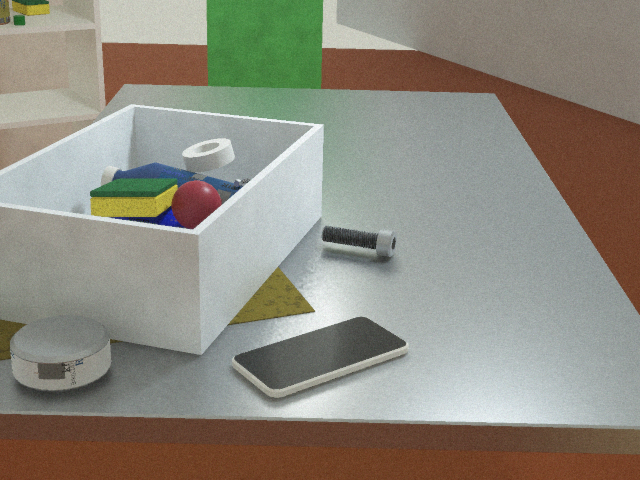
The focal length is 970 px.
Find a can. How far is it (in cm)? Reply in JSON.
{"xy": [60, 353], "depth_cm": 82.2}
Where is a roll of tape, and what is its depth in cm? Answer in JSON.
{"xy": [208, 155], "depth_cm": 110.7}
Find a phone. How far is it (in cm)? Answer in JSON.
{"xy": [318, 356], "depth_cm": 88.5}
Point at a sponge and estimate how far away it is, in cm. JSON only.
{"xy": [133, 197], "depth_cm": 96.0}
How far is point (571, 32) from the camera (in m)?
4.332
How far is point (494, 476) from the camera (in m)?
1.782
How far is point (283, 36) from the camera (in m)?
3.234
